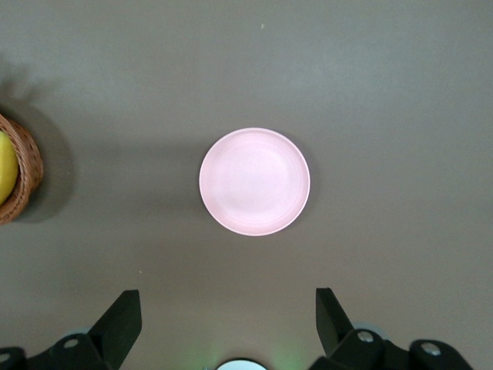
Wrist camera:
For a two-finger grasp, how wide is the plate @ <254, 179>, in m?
Close to 0.197 m.
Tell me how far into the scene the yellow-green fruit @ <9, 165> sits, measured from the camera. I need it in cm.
53.2 cm or so.
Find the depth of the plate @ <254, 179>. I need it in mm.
Estimated at 547 mm.
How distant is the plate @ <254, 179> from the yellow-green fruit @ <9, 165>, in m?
~0.442 m
